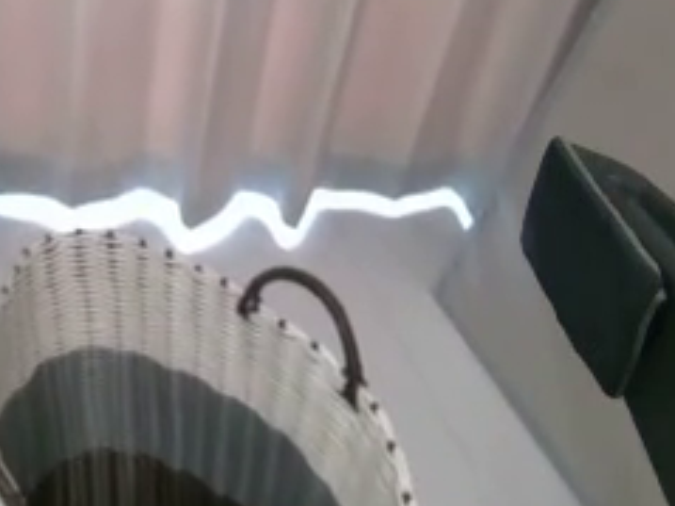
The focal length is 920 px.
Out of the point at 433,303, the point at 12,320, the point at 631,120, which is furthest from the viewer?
the point at 433,303

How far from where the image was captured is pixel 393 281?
165.8 centimetres

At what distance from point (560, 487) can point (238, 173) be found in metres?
0.71

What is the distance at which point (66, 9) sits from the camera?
1.31m

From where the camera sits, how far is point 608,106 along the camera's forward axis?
1.37 meters

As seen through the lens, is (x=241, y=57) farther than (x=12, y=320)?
Yes

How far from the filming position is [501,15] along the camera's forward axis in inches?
63.71

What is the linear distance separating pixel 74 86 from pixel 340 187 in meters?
0.57

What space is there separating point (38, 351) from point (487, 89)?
1.07m

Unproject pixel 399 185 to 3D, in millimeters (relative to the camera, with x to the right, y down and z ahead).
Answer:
(111, -134, 1820)

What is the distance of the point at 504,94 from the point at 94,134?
0.75 m

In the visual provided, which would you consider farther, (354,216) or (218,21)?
(354,216)

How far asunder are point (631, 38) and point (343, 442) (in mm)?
773

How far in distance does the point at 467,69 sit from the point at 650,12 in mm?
412

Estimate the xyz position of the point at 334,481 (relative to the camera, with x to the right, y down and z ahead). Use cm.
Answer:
(-0.7, 20.8, 87.3)

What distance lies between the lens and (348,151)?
1713mm

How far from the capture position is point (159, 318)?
0.95 metres

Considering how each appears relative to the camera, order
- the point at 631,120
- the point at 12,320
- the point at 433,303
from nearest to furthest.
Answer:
the point at 12,320 < the point at 631,120 < the point at 433,303

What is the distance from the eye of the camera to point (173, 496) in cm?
106.7

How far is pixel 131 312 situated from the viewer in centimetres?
95.8

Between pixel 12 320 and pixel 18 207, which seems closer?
pixel 12 320

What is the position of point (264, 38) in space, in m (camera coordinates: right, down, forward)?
(-0.119, -0.349, 1.474)

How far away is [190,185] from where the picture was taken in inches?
63.06
